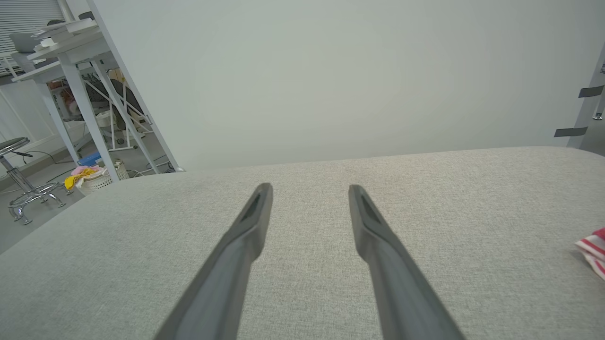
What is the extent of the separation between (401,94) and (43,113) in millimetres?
3003

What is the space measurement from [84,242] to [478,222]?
0.560 metres

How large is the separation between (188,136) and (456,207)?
2.566 feet

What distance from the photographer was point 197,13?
554 millimetres

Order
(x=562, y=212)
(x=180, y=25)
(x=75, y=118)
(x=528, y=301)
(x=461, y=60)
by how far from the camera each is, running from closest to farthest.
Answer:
(x=528, y=301) → (x=562, y=212) → (x=461, y=60) → (x=180, y=25) → (x=75, y=118)

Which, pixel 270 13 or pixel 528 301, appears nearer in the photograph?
pixel 528 301

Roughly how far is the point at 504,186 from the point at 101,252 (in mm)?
564

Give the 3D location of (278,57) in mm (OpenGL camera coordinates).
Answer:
(-58, 273, -568)

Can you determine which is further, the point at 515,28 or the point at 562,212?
the point at 515,28

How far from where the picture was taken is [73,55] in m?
0.845

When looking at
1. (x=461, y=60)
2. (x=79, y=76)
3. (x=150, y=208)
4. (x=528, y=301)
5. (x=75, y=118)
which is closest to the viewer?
(x=528, y=301)

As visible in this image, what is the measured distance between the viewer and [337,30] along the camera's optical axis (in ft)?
1.650

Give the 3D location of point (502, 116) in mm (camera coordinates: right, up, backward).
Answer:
(456, 118, -514)

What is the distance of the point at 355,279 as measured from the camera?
0.721ft

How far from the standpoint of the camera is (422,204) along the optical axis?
0.943 feet

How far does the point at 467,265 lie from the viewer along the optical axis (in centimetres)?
21.0

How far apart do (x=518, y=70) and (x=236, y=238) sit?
0.647 m

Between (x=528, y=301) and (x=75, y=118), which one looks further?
(x=75, y=118)

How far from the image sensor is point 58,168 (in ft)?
6.529

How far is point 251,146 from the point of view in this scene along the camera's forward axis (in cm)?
73.8

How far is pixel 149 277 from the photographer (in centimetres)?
27.2

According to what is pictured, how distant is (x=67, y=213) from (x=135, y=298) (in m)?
0.412

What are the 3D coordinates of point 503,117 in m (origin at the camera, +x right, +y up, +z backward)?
(0.459, 0.116, -0.514)
